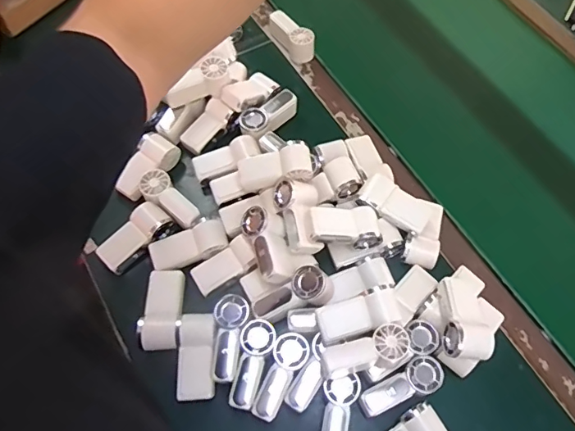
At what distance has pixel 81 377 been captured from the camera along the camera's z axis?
0.594 metres

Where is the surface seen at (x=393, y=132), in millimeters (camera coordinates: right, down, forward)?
(280, -220, 1217)

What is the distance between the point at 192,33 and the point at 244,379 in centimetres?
35.0

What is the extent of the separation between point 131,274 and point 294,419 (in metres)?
0.275

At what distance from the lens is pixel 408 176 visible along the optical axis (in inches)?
26.12

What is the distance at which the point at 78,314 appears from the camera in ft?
1.969

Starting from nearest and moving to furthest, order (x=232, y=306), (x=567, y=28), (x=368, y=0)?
(x=232, y=306)
(x=567, y=28)
(x=368, y=0)

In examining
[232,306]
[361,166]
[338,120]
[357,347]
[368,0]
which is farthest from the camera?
[368,0]

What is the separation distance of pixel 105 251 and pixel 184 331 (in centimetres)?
14.2

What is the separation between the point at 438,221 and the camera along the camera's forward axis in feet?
1.916

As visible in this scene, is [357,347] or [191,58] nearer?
[191,58]

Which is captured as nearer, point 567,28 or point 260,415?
point 260,415

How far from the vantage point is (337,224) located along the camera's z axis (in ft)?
1.784

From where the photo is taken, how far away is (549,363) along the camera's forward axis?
534mm

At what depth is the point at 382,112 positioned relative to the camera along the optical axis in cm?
120.7

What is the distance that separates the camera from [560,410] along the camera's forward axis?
511 millimetres

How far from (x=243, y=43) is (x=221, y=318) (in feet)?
1.473

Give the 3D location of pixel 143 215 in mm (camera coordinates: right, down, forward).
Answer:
(-176, 0, 590)

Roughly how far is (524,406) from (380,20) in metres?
0.896

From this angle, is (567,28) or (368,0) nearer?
(567,28)

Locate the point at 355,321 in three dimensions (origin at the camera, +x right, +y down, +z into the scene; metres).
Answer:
(0.074, 0.114, 0.499)

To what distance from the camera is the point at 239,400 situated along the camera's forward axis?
0.501m

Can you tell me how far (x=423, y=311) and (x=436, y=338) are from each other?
0.036 meters
